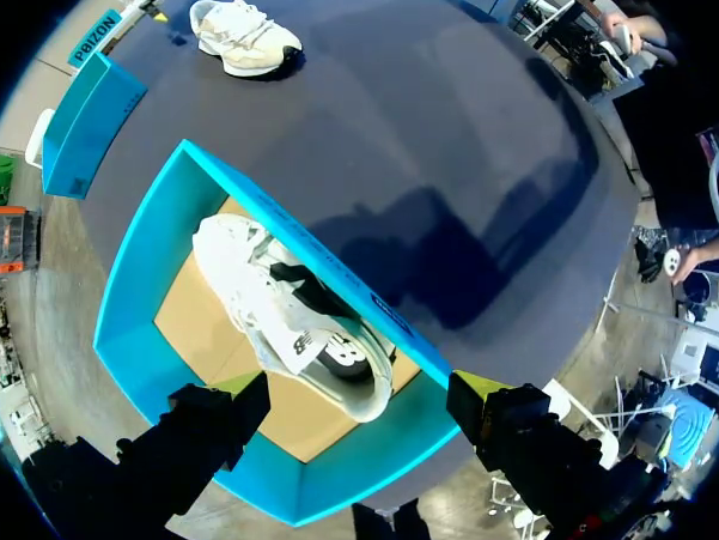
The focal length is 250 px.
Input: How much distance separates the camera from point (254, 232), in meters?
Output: about 0.237 meters
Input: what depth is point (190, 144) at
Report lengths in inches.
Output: about 6.8 inches
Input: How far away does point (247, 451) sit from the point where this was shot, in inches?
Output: about 10.8 inches
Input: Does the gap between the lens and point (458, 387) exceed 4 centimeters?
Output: yes
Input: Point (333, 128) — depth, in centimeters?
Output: about 30.7 centimeters
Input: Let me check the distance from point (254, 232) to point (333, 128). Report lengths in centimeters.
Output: about 18.4 centimeters
